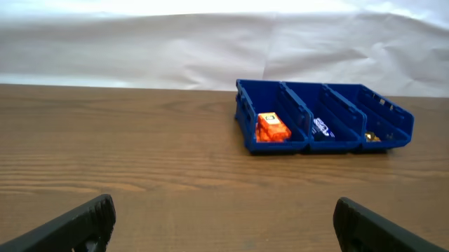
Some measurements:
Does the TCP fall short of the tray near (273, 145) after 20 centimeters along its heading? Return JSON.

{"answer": true}

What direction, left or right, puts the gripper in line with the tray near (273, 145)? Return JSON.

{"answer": "right"}

